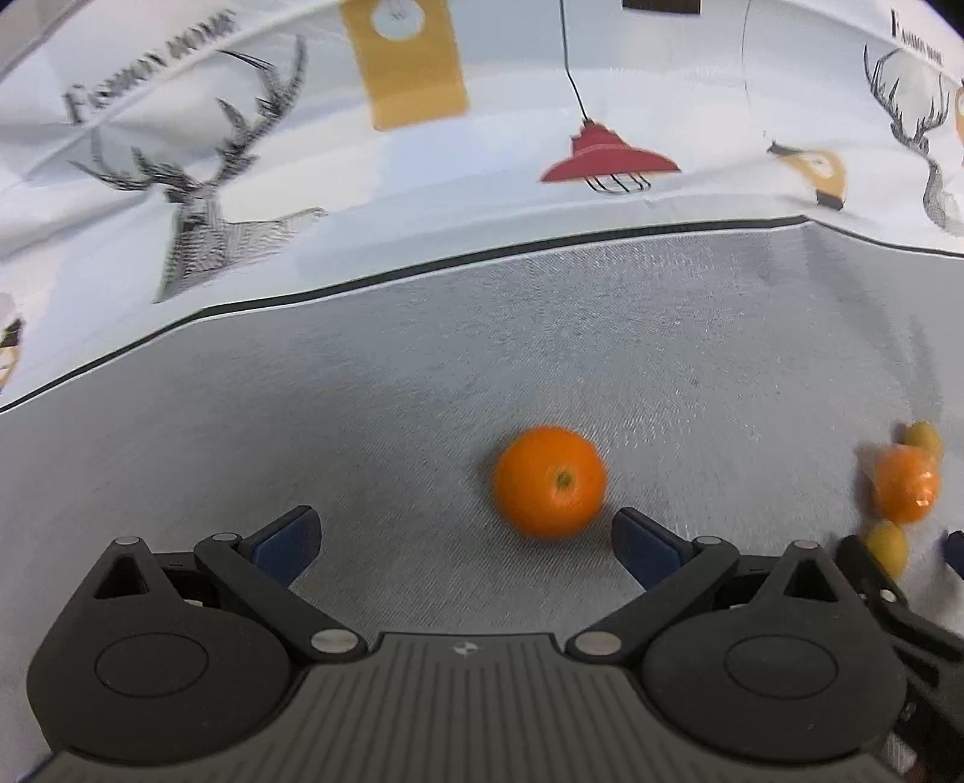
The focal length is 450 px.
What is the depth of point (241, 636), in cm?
5.6
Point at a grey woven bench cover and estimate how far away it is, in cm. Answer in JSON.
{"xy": [361, 422], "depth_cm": 17.1}
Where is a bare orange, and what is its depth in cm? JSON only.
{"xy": [549, 480], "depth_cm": 13.4}
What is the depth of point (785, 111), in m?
0.206
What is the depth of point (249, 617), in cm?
6.7
